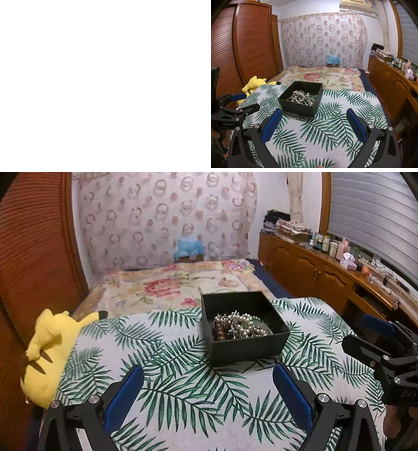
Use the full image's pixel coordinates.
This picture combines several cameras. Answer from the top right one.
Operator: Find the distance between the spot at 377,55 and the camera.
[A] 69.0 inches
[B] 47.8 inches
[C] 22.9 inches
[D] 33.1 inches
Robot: [B]
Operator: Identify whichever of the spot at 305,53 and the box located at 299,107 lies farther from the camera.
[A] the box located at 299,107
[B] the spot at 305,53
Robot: [B]
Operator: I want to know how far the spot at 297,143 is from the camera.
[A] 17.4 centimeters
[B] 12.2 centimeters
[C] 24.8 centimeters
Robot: [A]
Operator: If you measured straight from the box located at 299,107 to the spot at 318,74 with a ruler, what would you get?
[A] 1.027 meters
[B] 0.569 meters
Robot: [A]
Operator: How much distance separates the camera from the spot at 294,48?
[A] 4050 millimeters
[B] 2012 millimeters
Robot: [B]
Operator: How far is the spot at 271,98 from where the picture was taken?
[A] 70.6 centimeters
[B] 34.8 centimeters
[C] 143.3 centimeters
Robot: [B]
